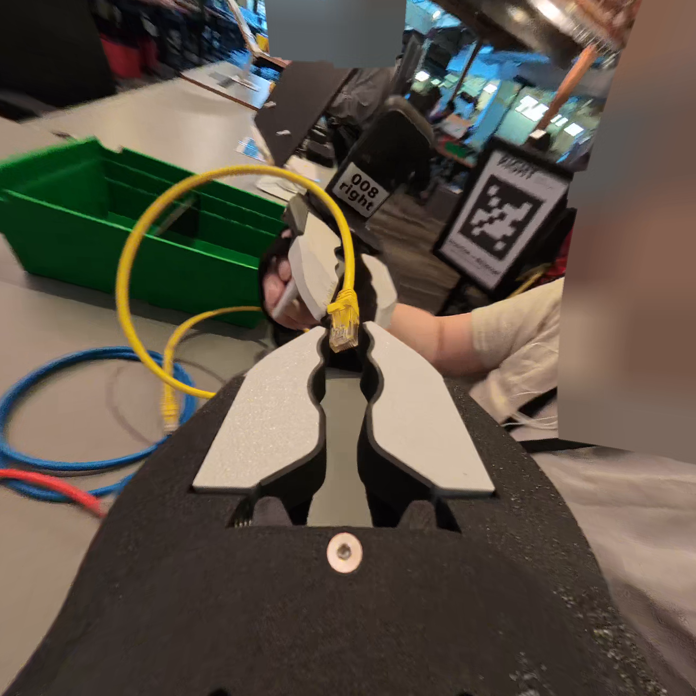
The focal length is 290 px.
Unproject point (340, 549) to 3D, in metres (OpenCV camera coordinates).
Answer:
(-0.001, 0.036, 0.052)

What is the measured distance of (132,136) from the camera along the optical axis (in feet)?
2.513

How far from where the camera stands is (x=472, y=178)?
744mm

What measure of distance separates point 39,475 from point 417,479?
0.942 ft

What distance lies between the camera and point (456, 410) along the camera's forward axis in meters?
0.083

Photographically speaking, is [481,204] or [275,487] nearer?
[275,487]

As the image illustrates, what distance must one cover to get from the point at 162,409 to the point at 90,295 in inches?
7.23

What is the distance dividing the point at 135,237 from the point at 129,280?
0.175 metres

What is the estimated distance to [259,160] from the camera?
99.8cm

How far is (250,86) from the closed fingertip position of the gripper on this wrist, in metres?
2.448

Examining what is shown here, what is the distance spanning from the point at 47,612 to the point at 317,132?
1757 millimetres

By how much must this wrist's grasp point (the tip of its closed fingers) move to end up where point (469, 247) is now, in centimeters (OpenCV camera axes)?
(33.1, -26.4, 64.8)

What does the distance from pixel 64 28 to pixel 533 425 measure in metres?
1.767

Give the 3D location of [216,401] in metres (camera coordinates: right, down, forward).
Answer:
(-0.038, 0.015, 0.084)

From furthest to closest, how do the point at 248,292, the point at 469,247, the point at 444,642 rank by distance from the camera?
the point at 469,247
the point at 248,292
the point at 444,642

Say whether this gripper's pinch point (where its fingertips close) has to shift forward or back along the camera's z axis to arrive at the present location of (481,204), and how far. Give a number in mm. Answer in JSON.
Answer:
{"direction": "forward", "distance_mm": 596}

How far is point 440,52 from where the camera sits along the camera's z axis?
186.15 inches

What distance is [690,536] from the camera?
0.212 metres

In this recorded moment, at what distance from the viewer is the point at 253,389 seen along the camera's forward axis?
3.51 inches

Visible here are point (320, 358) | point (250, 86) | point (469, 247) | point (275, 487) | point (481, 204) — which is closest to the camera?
point (275, 487)

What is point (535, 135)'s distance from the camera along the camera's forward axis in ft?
12.521

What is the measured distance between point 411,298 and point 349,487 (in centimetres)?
202.4

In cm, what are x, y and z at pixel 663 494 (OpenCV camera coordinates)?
(24.8, 11.5, 22.9)

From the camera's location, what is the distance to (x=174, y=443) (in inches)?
2.82

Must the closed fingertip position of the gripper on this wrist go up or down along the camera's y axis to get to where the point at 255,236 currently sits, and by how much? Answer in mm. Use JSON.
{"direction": "up", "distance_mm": 183}

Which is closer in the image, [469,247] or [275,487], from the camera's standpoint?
[275,487]

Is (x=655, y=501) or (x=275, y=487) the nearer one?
(x=275, y=487)
